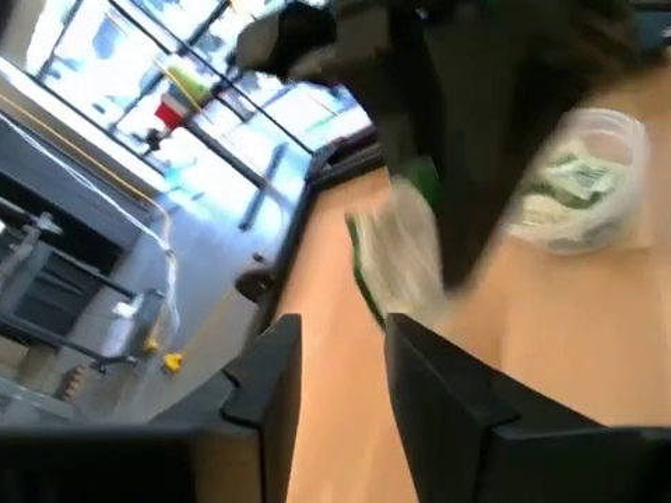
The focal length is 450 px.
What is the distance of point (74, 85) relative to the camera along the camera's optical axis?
3948 mm

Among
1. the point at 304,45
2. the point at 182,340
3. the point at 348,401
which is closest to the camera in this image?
the point at 304,45

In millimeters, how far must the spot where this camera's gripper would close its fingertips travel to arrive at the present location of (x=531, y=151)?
80

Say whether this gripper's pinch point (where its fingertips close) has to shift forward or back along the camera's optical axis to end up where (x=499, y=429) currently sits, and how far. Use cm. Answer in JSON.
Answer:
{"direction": "back", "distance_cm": 5.0}

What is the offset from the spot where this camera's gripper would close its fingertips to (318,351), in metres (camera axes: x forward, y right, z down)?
(0.357, -0.021, 0.083)

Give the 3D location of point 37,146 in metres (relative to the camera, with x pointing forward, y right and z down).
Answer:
(3.857, -2.681, -0.949)

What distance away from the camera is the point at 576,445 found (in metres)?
0.047

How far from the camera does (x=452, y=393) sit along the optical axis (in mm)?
72

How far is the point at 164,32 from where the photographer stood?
10.858 ft

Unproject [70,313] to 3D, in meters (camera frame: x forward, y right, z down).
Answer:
(3.331, -2.047, 0.480)

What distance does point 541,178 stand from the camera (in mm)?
341

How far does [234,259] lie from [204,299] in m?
0.323

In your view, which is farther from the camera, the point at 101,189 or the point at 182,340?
the point at 101,189

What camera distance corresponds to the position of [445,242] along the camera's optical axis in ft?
0.472

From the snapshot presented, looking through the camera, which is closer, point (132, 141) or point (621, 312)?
point (621, 312)

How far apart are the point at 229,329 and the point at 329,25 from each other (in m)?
2.378

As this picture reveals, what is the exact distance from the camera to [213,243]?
330.9 cm

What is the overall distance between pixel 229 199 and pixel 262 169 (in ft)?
1.237

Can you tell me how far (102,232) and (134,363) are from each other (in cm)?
161.1

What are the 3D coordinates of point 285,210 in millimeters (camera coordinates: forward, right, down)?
(2790, -312, -254)

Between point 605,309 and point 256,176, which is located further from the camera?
point 256,176

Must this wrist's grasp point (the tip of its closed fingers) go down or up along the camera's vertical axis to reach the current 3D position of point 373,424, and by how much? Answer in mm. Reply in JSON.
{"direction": "down", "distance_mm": 120}

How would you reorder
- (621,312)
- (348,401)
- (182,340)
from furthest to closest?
(182,340) > (348,401) > (621,312)

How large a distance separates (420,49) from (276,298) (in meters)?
0.454

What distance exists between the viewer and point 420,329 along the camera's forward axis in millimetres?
95

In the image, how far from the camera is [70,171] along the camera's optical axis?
157.77 inches

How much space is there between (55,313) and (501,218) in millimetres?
3820
